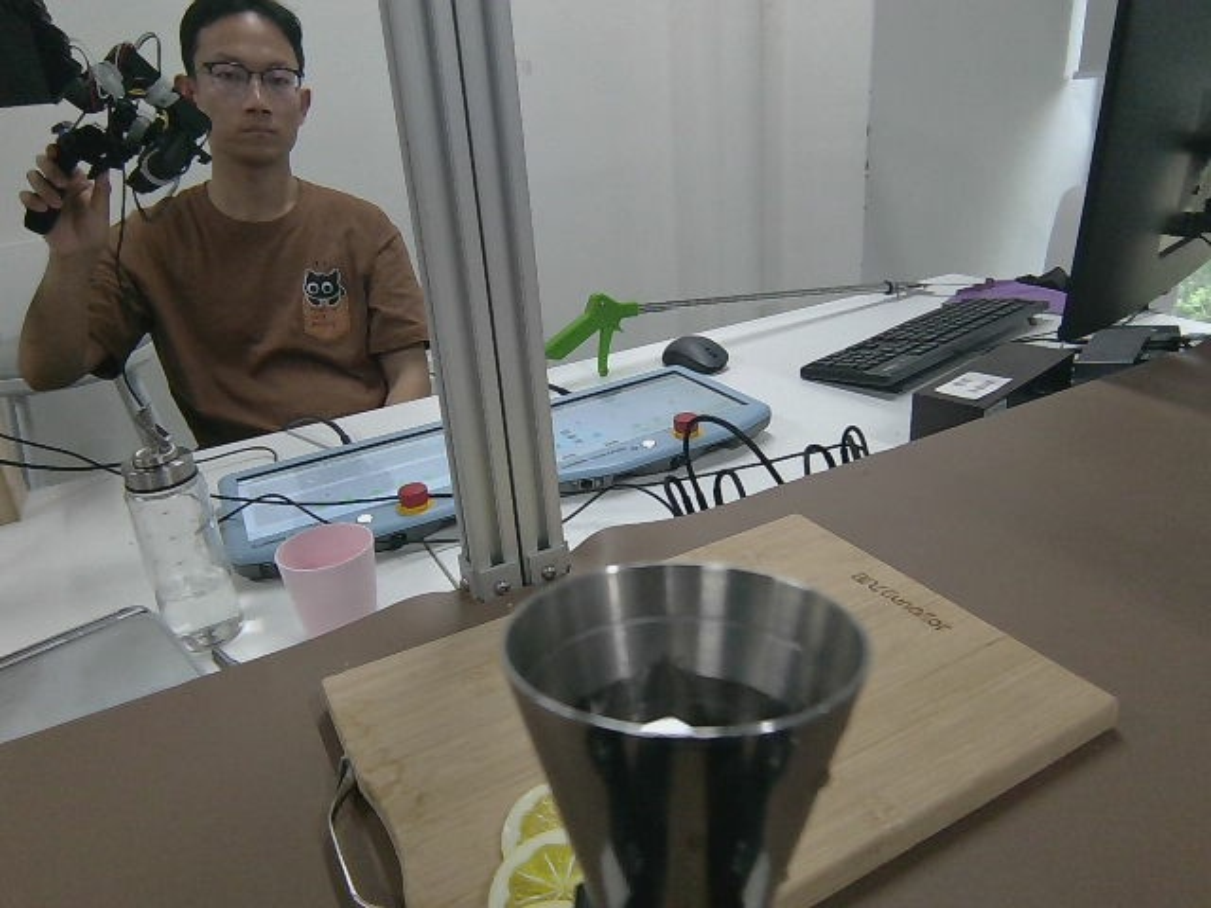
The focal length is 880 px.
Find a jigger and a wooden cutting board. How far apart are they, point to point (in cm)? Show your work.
Jigger: pixel (687, 691), depth ≈ 22.2 cm
Wooden cutting board: pixel (960, 714), depth ≈ 41.8 cm
Difference in the image plane ≈ 16.1 cm
Depth difference = 41.8 − 22.2 = 19.6 cm
Distance = √(difference in the image plane² + depth difference²) = √(16.1² + 19.6²) = 25.4 cm
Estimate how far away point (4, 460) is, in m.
1.010
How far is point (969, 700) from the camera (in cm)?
42.6
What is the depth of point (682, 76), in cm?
266.5
